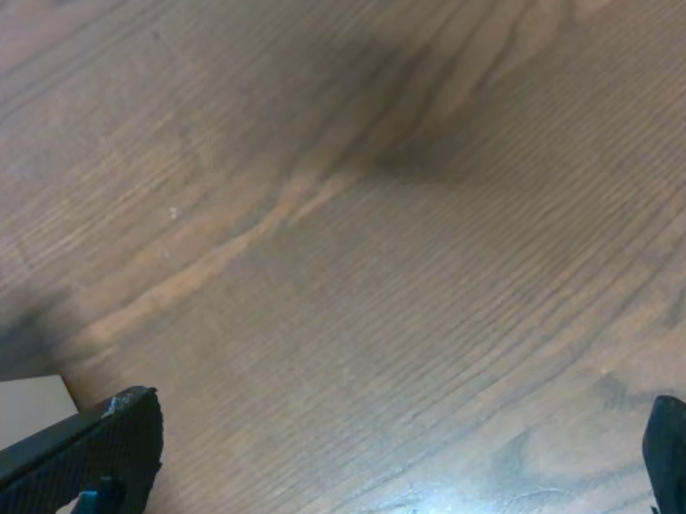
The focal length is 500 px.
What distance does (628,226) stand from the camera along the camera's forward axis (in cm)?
27.5

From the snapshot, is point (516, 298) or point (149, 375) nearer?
point (516, 298)

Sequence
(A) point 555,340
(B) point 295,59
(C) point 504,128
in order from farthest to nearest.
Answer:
1. (B) point 295,59
2. (C) point 504,128
3. (A) point 555,340

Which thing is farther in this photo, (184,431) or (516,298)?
(184,431)

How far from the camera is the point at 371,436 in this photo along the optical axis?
0.296 m

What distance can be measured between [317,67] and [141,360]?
0.224m

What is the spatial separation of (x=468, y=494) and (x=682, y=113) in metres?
0.256

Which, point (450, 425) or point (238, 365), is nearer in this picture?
point (450, 425)

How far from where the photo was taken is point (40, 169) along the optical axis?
0.378 m

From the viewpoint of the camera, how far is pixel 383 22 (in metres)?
0.331

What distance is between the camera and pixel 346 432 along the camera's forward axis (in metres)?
0.300

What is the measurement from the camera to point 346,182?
0.321 m

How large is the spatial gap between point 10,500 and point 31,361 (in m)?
0.335

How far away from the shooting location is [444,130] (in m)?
0.310

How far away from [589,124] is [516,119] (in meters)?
0.044

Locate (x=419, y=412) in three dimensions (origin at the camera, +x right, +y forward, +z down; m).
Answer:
(0.046, 0.291, 0.091)

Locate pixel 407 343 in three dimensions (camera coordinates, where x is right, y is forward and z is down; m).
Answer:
(0.039, 0.298, 0.052)

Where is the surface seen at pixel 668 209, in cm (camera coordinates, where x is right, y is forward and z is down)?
(18.9, 27.1, -2.8)

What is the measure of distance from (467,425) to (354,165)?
0.565 feet

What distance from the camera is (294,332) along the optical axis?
0.316 m

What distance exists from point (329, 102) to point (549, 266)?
17.5cm

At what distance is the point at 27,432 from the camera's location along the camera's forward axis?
0.299 m

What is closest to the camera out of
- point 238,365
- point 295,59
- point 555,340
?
point 555,340
